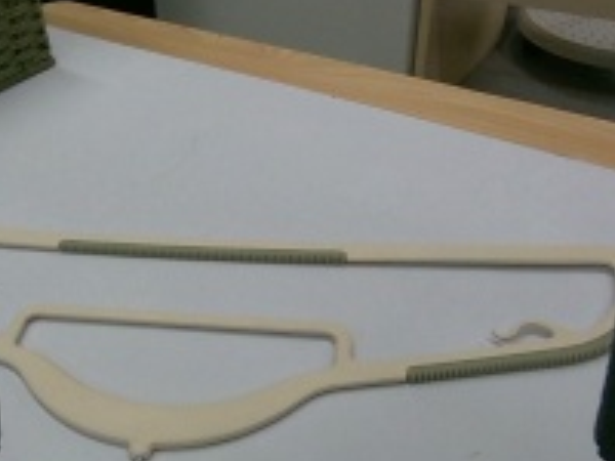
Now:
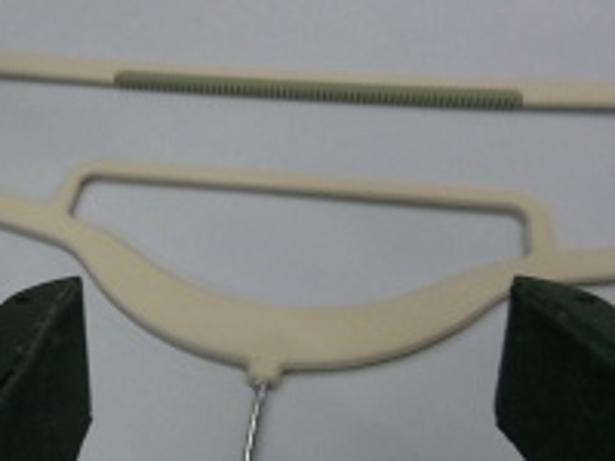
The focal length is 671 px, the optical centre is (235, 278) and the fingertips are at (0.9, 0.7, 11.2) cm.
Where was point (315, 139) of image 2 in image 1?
[198, 288]
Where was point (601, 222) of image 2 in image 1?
[389, 343]
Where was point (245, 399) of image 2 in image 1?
out of view
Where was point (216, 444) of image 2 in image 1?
out of view
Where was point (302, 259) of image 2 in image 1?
[178, 372]
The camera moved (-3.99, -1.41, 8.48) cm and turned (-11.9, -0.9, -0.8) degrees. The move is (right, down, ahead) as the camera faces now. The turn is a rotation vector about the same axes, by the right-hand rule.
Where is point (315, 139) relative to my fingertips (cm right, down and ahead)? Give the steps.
Same point in image 1: (198, 288)
Lens distortion: small
Without the rotation = (198, 288) rotated by (11.9, 0.9, 0.8) degrees = (209, 147)
Shift in x = 209 - 315 = -106 px
Pixels from centre = 209 - 235 = -26 px
Depth = (focal length × move right - pixels from centre × move ahead) / shift = (671 × (-3.99) - (-26) × 8.48) / (-106) = (-2677.29 - (-220.48)) / (-106) = -2456.81 / (-106) = 23.2 cm
Right of the camera = (x - centre x) × depth / focal length = (315 - 235) × 23.2 / 671 = 2.8 cm
Down from the camera = (y - centre y) × depth / focal length = (139 - 278) × 23.2 / 671 = -4.8 cm
Offset = (right, down, depth) - fingertips = (2.8, -4.8, 23.2) - (0.9, 0.7, 11.2) = (1.9, -5.5, 12.0) cm
Is that point where the fingertips would close? no
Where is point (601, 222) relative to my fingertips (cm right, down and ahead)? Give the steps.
Same point in image 1: (389, 343)
Lens distortion: small
Without the rotation = (389, 343) rotated by (11.9, 0.9, 0.8) degrees = (400, 205)
Shift in x = 400 - 601 = -201 px
Pixels from centre = 400 - 235 = 165 px
Depth = (focal length × move right - pixels from centre × move ahead) / shift = (671 × (-3.99) - 165 × 8.48) / (-201) = (-2677.29 - 1399.2) / (-201) = -4076.49 / (-201) = 20.3 cm
Right of the camera = (x - centre x) × depth / focal length = (601 - 235) × 20.3 / 671 = 11.1 cm
Down from the camera = (y - centre y) × depth / focal length = (222 - 278) × 20.3 / 671 = -1.7 cm
Offset = (right, down, depth) - fingertips = (11.1, -1.7, 20.3) - (0.9, 0.7, 11.2) = (10.2, -2.4, 9.1) cm
Is that point where the fingertips would close? no
